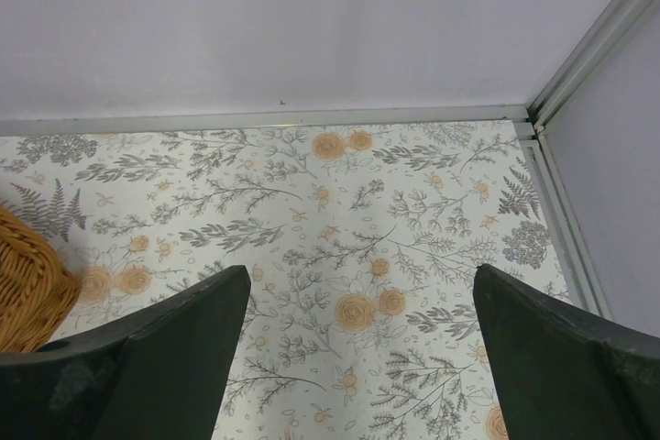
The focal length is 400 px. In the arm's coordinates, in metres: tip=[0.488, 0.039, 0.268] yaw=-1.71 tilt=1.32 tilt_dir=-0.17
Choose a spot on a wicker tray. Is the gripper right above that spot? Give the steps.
Wicker tray: at (21, 306)
Spot straight below the gripper: (329, 357)
Error right in the image ~ -0.248 m
Error up in the image ~ 0.026 m
Image right, in the arm's axes = (cos(yaw), sin(yaw)) = (cos(-1.71), sin(-1.71)) = (-0.139, -0.990)
Image up, in the arm's axes = (-sin(yaw), cos(yaw)) = (0.990, -0.139)
Move = error right * image right + error up * image up = -0.248 * (-0.139, -0.990) + 0.026 * (0.990, -0.139) = (0.060, 0.242) m
Target = tip + move = (0.488, 0.039) + (0.060, 0.242) = (0.548, 0.281) m
Length of the move = sqrt(0.060**2 + 0.242**2) = 0.249 m
Lined up (within 0.02 m)? 0.249 >= 0.02, so no
